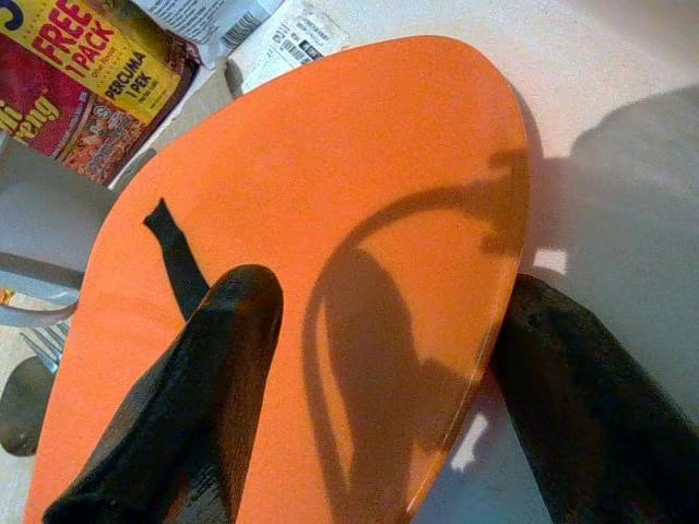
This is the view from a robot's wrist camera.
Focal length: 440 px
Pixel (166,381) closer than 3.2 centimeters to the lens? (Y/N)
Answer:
N.
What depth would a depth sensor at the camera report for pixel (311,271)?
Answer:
The scene depth at pixel (311,271) is 13.9 centimeters.
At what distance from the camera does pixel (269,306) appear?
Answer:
The camera sees pixel (269,306) at a depth of 9.1 centimeters.
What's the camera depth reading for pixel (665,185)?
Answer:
The distance from the camera to pixel (665,185) is 9.4 centimeters.
